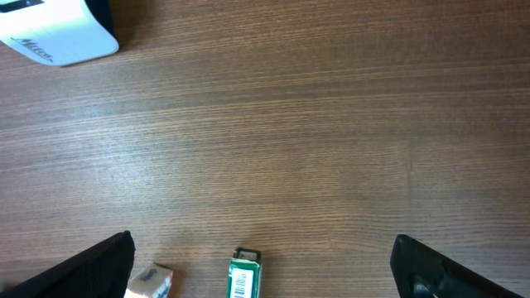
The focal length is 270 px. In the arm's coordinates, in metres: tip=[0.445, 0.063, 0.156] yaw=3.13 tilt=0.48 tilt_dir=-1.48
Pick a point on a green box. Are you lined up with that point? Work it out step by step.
Green box: at (243, 284)
Where the gripper would land: (272, 193)
Error right in the picture ~ -0.024 m
Error up in the picture ~ -0.073 m
Picture right, in the arm's axes = (cos(yaw), sin(yaw)) = (cos(3.13), sin(3.13)) = (-1.000, 0.012)
Picture up, in the arm's axes = (-sin(yaw), cos(yaw)) = (-0.012, -1.000)
Move = error right * picture right + error up * picture up = -0.024 * (-1.000, 0.012) + (-0.073) * (-0.012, -1.000) = (0.025, 0.073) m
New position = tip + move = (0.445, 0.063) + (0.025, 0.073) = (0.470, 0.136) m
Distance to move = sqrt(0.025**2 + 0.073**2) = 0.077 m
Lined up (within 0.02 m)? 0.077 >= 0.02, so no
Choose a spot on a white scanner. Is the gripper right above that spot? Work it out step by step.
White scanner: at (58, 30)
Where the gripper would land: (272, 193)
Error right in the picture ~ -0.183 m
Error up in the picture ~ 0.143 m
Picture right, in the arm's axes = (cos(yaw), sin(yaw)) = (cos(3.13), sin(3.13)) = (-1.000, 0.012)
Picture up, in the arm's axes = (-sin(yaw), cos(yaw)) = (-0.012, -1.000)
Move = error right * picture right + error up * picture up = -0.183 * (-1.000, 0.012) + 0.143 * (-0.012, -1.000) = (0.181, -0.145) m
New position = tip + move = (0.445, 0.063) + (0.181, -0.145) = (0.626, -0.082) m
Distance to move = sqrt(0.181**2 + (-0.145)**2) = 0.232 m
Lined up (within 0.02 m)? 0.232 >= 0.02, so no
